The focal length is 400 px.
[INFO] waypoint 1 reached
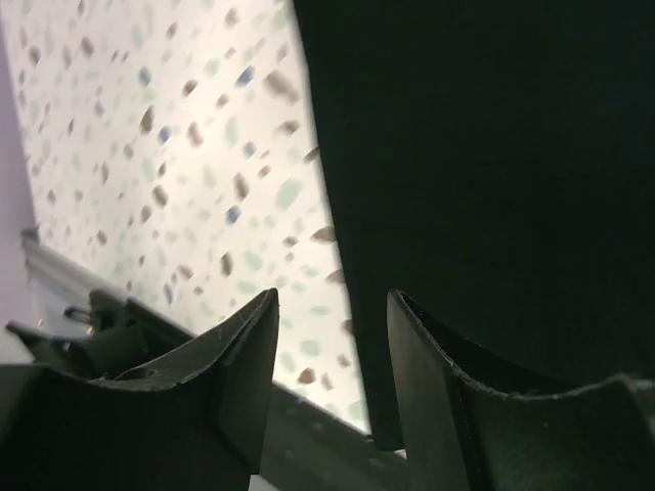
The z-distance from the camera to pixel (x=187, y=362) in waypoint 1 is 0.081 meters.
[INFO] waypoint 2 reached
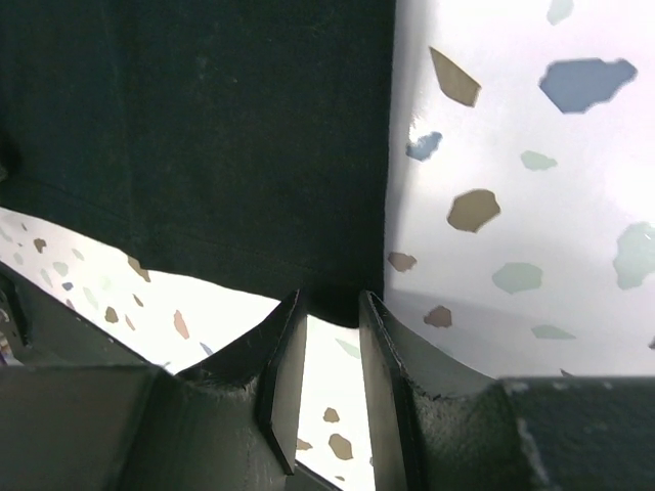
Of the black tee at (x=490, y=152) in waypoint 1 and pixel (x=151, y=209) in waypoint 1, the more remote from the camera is pixel (x=151, y=209) in waypoint 1.
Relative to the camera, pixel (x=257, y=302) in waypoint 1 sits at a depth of 0.129 meters.
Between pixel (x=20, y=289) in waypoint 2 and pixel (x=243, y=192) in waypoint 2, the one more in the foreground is pixel (x=243, y=192) in waypoint 2.
